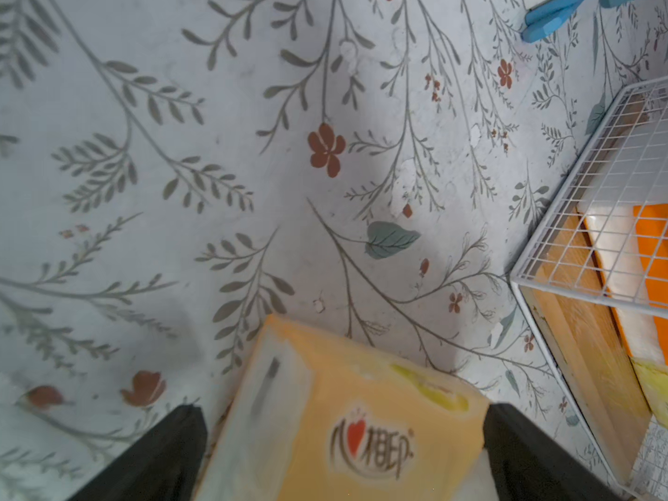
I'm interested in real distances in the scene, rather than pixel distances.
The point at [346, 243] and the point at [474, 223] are 83 mm apart.
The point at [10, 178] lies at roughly 89 mm from the camera.
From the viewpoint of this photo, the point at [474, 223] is 172 mm away.
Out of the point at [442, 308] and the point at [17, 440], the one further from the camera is the point at [442, 308].
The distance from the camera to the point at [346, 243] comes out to 137 mm.
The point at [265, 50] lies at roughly 114 mm from the camera.
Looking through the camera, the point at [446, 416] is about 93 mm away.
